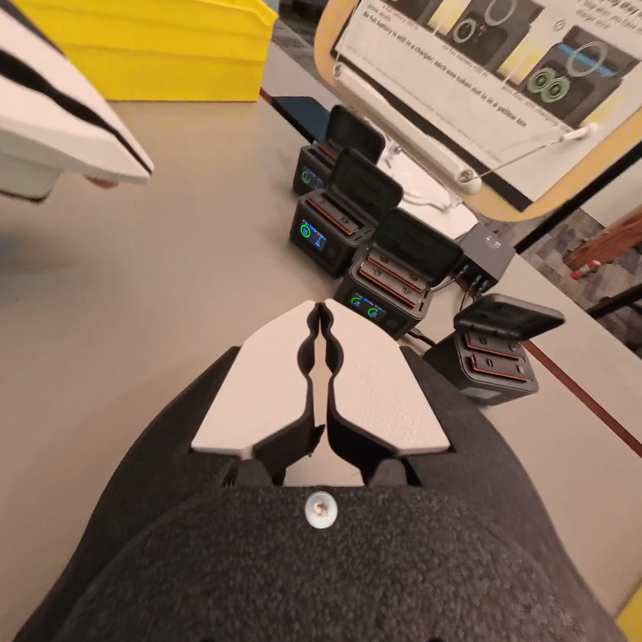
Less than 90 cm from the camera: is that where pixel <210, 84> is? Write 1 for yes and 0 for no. 1
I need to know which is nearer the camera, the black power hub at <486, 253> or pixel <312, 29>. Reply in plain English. The black power hub at <486, 253> sits closer.
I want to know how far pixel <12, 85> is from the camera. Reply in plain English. It's 11.1 cm away.
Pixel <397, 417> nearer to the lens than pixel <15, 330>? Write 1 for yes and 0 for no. 1
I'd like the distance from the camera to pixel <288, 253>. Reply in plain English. It's about 28.6 cm away.
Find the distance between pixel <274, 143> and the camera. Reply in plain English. 38.6 cm, roughly.
